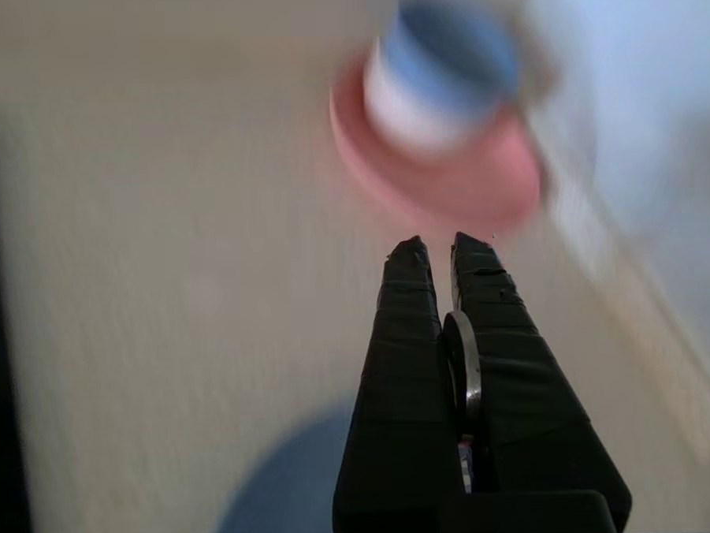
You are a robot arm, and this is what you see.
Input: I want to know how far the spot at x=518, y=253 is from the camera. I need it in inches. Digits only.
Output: 16.1
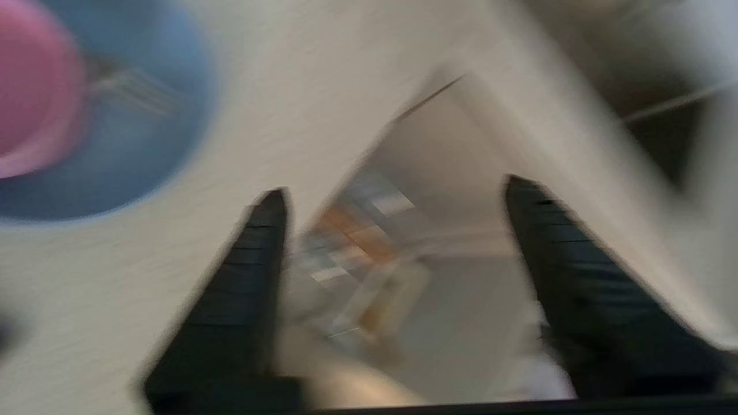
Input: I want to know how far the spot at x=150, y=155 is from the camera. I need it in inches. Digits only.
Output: 10.7
